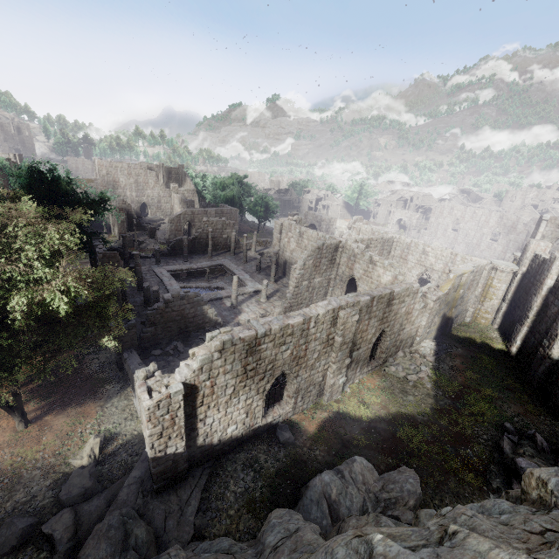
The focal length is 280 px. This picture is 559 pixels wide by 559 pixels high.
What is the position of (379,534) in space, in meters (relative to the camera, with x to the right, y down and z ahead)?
(1.62, 4.12, 4.53)

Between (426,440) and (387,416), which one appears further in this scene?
(387,416)

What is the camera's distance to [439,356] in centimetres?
2203

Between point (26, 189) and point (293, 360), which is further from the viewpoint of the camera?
point (26, 189)

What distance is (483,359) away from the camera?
22.1 m

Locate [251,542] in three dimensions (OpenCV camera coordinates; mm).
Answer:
(-836, 7751, 8227)

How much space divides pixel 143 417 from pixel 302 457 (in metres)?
7.95

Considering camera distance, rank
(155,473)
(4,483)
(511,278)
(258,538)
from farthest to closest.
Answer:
(511,278) → (4,483) → (155,473) → (258,538)

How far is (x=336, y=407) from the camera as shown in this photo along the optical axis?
16.6 metres

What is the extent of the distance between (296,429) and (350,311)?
7.06 m

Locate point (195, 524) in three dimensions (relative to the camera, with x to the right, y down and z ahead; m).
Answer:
(-3.23, 9.40, 10.72)

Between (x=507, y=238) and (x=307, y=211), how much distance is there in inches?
1582

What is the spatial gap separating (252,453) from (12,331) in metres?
11.8

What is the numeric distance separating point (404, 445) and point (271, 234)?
173 feet

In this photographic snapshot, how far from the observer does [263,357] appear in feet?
41.0

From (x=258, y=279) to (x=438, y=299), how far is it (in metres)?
19.4

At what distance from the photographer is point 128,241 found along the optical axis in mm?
45031

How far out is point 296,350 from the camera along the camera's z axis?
539 inches

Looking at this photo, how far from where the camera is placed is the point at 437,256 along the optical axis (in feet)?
96.9

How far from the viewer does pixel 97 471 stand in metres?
12.6

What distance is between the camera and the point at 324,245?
2633cm

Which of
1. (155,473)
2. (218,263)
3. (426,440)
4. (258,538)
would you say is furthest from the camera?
(218,263)

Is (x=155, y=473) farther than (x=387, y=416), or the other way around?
(x=387, y=416)
